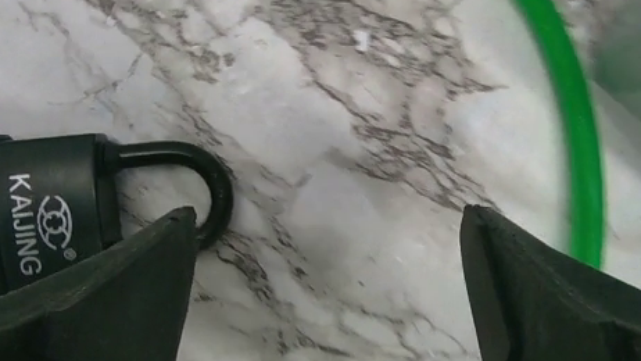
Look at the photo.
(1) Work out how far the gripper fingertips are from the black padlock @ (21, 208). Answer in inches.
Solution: The gap is 3.9in.
